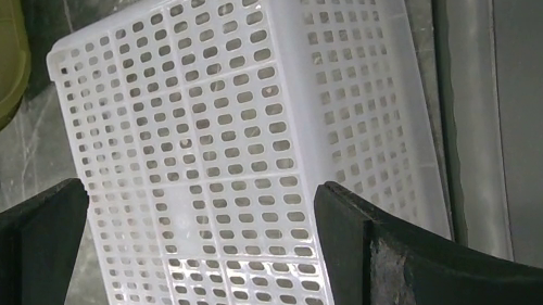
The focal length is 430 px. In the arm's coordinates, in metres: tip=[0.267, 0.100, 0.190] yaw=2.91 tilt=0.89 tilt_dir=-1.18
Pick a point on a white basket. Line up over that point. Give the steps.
White basket: at (260, 81)
Where the gripper would land: (300, 145)
Offset right in the image ≈ -0.025 m
Offset up in the image ≈ 0.030 m
Image right, in the arm's axes = (cos(yaw), sin(yaw)) = (cos(2.91), sin(2.91)) = (-0.973, 0.230)
Image up, in the arm's axes = (-sin(yaw), cos(yaw)) = (-0.230, -0.973)
Move = offset right * image right + offset up * image up = -0.025 * (-0.973, 0.230) + 0.030 * (-0.230, -0.973) = (0.017, -0.035) m
Goal = tip + move = (0.267, 0.100) + (0.017, -0.035) = (0.284, 0.065) m
Distance to move = sqrt(0.017^2 + (-0.035)^2) = 0.039 m
Already lined up (within 0.02 m)? 0.039 >= 0.02, so no
